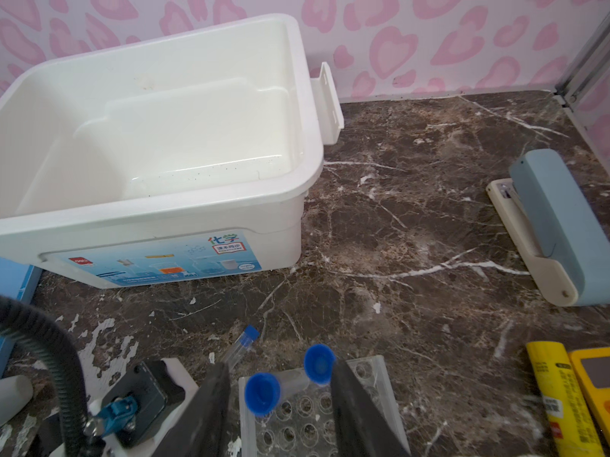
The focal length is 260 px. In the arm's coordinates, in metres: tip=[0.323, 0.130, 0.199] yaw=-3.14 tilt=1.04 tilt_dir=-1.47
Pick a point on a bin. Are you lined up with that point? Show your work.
Bin: at (136, 168)
Spot straight below the gripper: (305, 392)
Error right in the picture ≈ -0.252 m
Error up in the picture ≈ 0.291 m
Picture right, in the arm's axes = (cos(yaw), sin(yaw)) = (cos(-3.14), sin(-3.14)) = (-1.000, -0.002)
Picture up, in the arm's axes = (-sin(yaw), cos(yaw)) = (0.002, -1.000)
Move = error right · picture right + error up · picture up = -0.252 · (-1.000, -0.002) + 0.291 · (0.002, -1.000) = (0.253, -0.290) m
New position = tip + move = (0.323, 0.130) + (0.253, -0.290) = (0.576, -0.160) m
Distance to move = √(0.253² + (-0.290)²) = 0.385 m
Lined up (within 0.02 m)? 0.385 ≥ 0.02, so no
